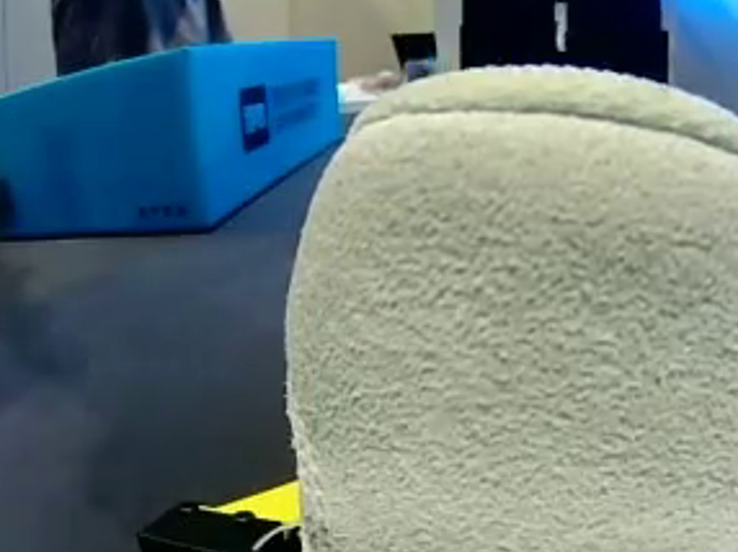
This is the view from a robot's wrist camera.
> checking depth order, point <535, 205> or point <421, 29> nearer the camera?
point <535, 205>
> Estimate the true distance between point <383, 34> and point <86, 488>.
252cm
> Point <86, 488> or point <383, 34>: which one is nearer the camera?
point <86, 488>
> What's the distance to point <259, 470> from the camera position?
18cm
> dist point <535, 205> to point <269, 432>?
17cm
